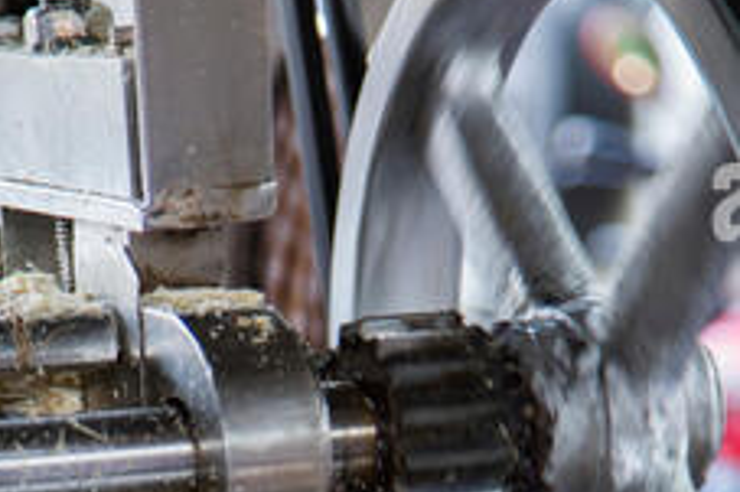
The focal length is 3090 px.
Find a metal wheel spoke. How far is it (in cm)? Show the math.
Location: (506, 200)
Edges: (451, 96), (565, 301)
Span in pixels = √((565 − 451)² + (301 − 96)²) = 235 px
True span ≈ 9.2 cm
Depth = focal length × true span ÷ span in pixels = 3090 × 9.2 ÷ 235 = 121.0 cm
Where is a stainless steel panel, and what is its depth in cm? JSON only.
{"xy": [40, 118], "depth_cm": 109.7}
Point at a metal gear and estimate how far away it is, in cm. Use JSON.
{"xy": [444, 428], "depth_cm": 103.0}
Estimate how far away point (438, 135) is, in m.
1.251
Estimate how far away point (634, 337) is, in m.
1.147
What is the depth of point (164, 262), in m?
1.059
